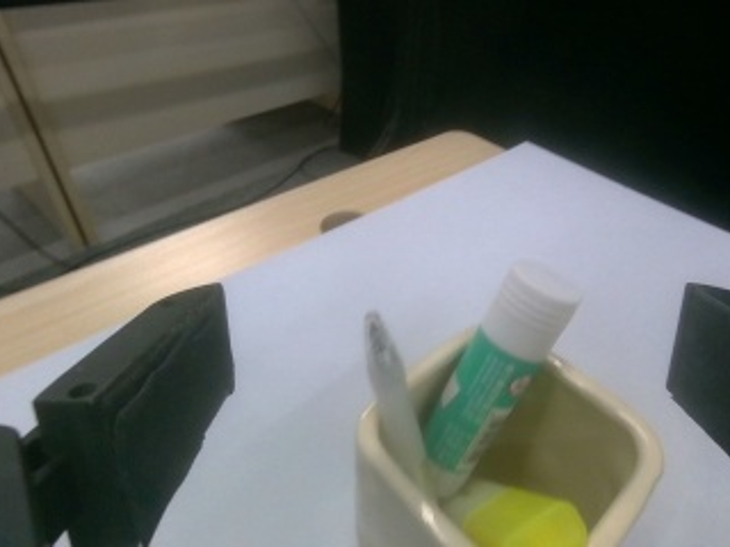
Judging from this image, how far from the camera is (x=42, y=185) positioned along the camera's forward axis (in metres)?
1.317

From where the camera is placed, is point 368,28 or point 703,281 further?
point 368,28

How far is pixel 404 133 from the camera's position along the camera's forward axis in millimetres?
1568

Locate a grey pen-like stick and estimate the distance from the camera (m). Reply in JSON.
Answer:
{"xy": [395, 395], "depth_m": 0.154}

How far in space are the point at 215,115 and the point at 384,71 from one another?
20.70 inches

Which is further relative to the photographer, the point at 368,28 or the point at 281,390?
the point at 368,28

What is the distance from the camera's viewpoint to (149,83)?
134.9cm

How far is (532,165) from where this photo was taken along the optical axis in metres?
0.514

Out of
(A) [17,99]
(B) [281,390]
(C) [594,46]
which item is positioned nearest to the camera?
(B) [281,390]

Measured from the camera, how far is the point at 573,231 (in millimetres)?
426

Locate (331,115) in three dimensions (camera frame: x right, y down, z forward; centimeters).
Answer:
(-13.9, -68.4, 215.2)

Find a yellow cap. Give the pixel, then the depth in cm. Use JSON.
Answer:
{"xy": [525, 516], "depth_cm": 13.3}

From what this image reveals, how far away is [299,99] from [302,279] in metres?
1.477

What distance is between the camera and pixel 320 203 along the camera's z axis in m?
0.489

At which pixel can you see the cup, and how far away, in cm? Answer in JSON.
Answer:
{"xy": [610, 441], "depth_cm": 16.7}

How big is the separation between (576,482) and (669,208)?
369 mm

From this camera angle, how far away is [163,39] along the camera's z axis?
51.76 inches

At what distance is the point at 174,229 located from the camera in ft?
4.995

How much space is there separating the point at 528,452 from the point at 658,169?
2.970ft

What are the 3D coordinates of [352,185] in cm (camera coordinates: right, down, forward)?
(-1.2, -9.1, 51.5)
